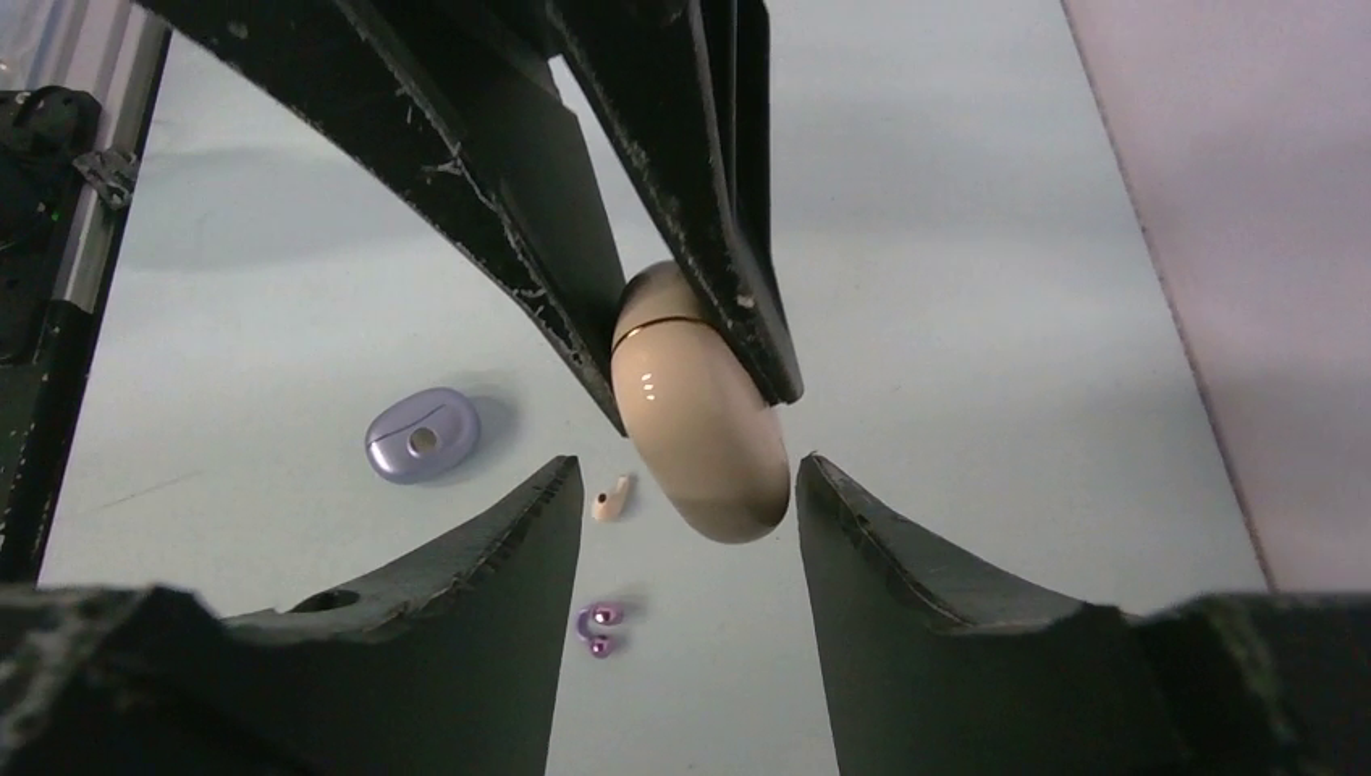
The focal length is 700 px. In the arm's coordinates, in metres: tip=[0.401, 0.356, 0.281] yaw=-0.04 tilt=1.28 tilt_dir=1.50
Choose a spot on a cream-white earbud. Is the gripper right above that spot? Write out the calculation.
Cream-white earbud: at (702, 424)
Going straight down, the gripper lands at: (689, 470)
Error right in the image ≈ -0.002 m
Error up in the image ≈ -0.003 m
Image right, in the arm's axes = (cos(yaw), sin(yaw)) = (cos(-0.04), sin(-0.04)) = (0.999, -0.040)
Image up, in the arm's axes = (-sin(yaw), cos(yaw)) = (0.040, 0.999)
Move = error right · image right + error up · image up = -0.002 · (0.999, -0.040) + (-0.003) · (0.040, 0.999) = (-0.002, -0.003) m
Goal = tip + move = (0.401, 0.356) + (-0.002, -0.003) = (0.399, 0.353) m
Length of the move = √((-0.002)² + (-0.003)²) = 0.004 m
Lined up (within 0.02 m)? 0.004 < 0.02, so yes
